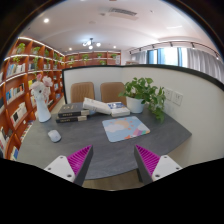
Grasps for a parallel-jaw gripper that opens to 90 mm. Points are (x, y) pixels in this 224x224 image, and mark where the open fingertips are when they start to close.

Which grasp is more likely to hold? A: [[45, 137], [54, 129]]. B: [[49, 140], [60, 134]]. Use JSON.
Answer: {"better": "B", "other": "slips"}

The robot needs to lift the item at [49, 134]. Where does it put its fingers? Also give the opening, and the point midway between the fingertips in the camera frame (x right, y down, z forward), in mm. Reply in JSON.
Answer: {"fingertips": [[49, 140], [59, 133]], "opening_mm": 81, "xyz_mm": [-329, 144, 404]}

